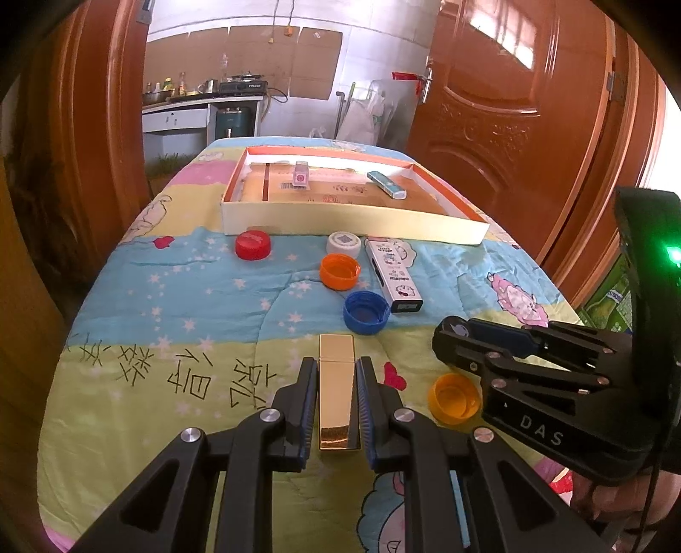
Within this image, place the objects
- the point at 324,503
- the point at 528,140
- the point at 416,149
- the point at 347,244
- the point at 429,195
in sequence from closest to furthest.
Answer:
the point at 324,503 < the point at 347,244 < the point at 429,195 < the point at 528,140 < the point at 416,149

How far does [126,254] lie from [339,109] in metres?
2.150

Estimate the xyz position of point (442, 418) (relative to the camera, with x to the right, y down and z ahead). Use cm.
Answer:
(5.7, 6.7, 12.5)

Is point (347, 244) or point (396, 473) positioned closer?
point (396, 473)

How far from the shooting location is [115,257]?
0.556 ft

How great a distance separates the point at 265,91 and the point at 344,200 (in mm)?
1567

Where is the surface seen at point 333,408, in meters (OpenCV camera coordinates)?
(-0.002, 0.046, 0.102)

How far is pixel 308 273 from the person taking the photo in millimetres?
201

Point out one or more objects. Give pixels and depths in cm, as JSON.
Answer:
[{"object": "shiny gold rectangular bar", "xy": [337, 393], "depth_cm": 10.6}, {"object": "white cartoon-printed box", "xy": [393, 276], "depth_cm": 19.9}, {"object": "pink-ended block", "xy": [300, 177], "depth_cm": 30.0}, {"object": "teal stick", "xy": [386, 184], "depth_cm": 34.0}, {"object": "bench", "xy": [178, 293], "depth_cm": 16.0}]

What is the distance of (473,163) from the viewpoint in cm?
69.3

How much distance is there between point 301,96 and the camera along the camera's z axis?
1.603 m

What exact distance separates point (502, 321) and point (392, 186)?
0.233 m

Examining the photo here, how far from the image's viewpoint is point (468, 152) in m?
0.704

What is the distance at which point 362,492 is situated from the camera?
0.318 feet

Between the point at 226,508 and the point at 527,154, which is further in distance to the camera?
the point at 527,154

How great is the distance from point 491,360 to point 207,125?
183.0 cm

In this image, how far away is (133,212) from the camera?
21.6 centimetres

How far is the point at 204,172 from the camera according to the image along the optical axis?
332 mm
